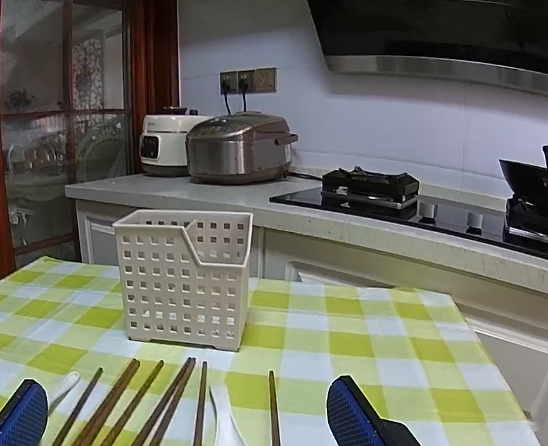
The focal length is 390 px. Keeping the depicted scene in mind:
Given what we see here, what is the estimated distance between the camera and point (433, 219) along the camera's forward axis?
29.96 inches

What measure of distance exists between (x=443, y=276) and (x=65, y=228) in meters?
1.357

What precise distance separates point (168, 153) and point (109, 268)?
0.698m

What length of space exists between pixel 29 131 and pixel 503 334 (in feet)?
4.962

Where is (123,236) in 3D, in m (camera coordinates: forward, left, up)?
(0.408, 0.164, -0.013)

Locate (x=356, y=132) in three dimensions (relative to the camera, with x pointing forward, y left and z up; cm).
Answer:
(128.2, -28.4, 30.6)

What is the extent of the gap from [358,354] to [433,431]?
149 mm

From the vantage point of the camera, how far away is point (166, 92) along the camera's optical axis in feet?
5.315

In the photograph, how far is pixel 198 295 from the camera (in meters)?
0.421

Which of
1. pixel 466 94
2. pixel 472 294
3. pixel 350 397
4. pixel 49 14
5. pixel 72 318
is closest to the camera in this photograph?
pixel 350 397

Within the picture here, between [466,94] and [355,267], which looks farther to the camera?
[466,94]

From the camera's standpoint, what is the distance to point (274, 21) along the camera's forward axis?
134.3cm

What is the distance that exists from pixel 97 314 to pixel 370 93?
108.2 centimetres

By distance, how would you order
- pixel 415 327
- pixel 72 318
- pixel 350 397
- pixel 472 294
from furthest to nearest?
pixel 472 294, pixel 415 327, pixel 72 318, pixel 350 397

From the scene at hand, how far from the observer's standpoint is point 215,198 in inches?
36.41

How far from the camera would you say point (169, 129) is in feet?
4.247

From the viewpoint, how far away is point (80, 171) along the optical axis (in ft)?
4.700

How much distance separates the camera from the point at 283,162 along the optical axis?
1.233 metres

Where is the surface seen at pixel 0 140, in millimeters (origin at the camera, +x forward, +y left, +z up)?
(1075, 897, 318)

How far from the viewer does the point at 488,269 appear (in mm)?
584

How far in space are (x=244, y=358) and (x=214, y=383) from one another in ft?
0.200

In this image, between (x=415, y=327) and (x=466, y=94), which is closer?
(x=415, y=327)

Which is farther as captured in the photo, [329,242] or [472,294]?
[329,242]
